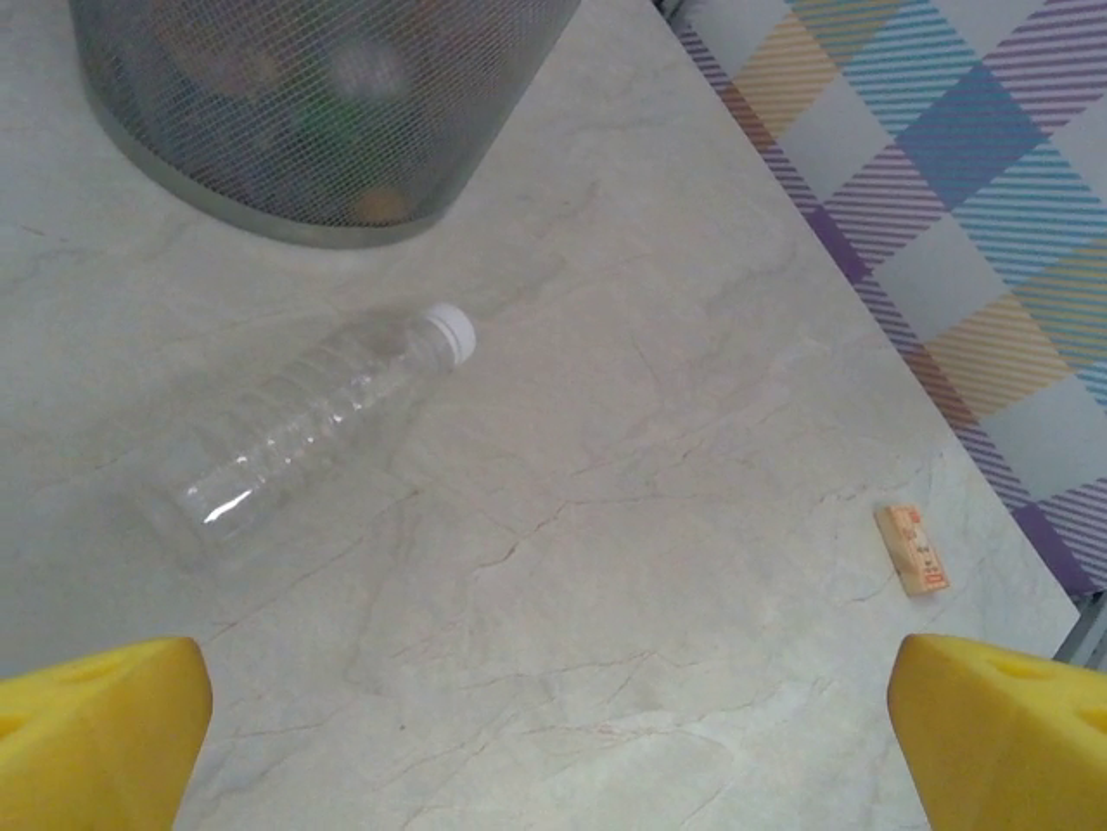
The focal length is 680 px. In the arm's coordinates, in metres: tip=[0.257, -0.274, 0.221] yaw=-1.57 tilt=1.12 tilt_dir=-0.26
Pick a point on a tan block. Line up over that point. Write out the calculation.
Tan block: at (912, 547)
Spot straight below the gripper: (281, 799)
Error right in the picture: about 0.372 m
Error up in the picture: about 0.160 m
Picture right, in the arm's axes = (cos(yaw), sin(yaw)) = (cos(-1.57), sin(-1.57)) = (0.001, -1.000)
Picture up, in the arm's axes = (-sin(yaw), cos(yaw)) = (1.000, 0.001)
Move = error right * picture right + error up * picture up = 0.372 * (0.001, -1.000) + 0.160 * (1.000, 0.001) = (0.160, -0.372) m
New position = tip + move = (0.257, -0.274) + (0.160, -0.372) = (0.417, -0.646) m
Length of the move = sqrt(0.160^2 + (-0.372)^2) = 0.405 m
Lined up before the move (within 0.02 m)? 0.405 >= 0.02, so no
